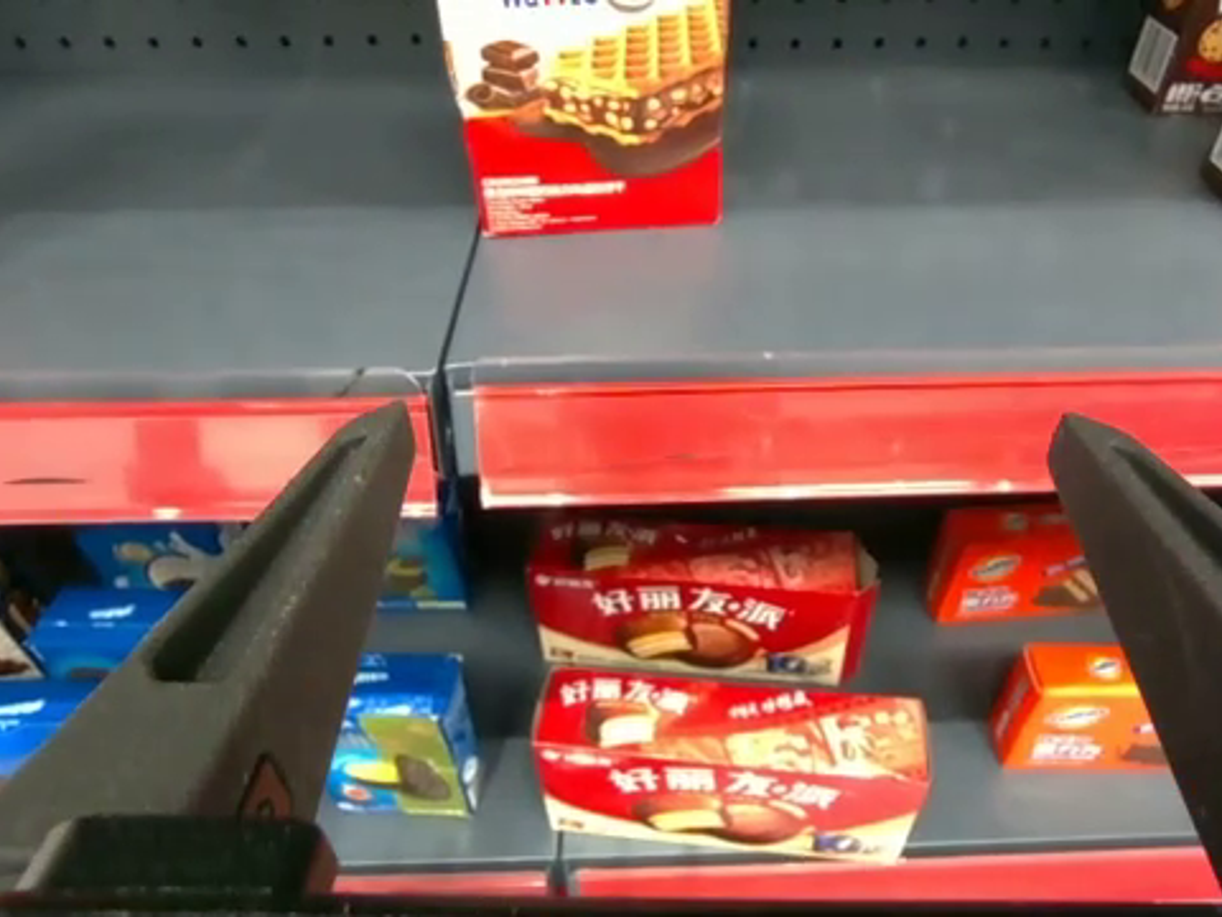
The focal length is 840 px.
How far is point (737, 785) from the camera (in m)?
0.47
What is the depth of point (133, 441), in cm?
25.2
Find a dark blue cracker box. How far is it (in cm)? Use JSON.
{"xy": [98, 622], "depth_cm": 50.6}
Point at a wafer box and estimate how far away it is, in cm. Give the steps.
Pixel: (589, 77)
Opposite edges: (462, 118), (721, 118)
Size in the image = 721 - 462 = 259 px
Physical size: about 9.0 cm
Depth = focal length * physical size / size in the image = 840 * 9.0 / 259 = 29.2 cm
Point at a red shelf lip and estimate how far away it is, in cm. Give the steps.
Pixel: (589, 444)
Opposite edges: (984, 376), (987, 493)
Size in the image = sqrt((987 - 984)^2 + (493 - 376)^2) = 117 px
Physical size: about 3.8 cm
Depth = focal length * physical size / size in the image = 840 * 3.8 / 117 = 27.3 cm
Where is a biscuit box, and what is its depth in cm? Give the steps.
Pixel: (775, 767)
Opposite edges: (535, 747), (928, 782)
Size in the image = sqrt((928 - 535)^2 + (782 - 747)^2) = 395 px
Physical size: about 21.8 cm
Depth = focal length * physical size / size in the image = 840 * 21.8 / 395 = 46.4 cm
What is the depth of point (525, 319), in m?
0.28
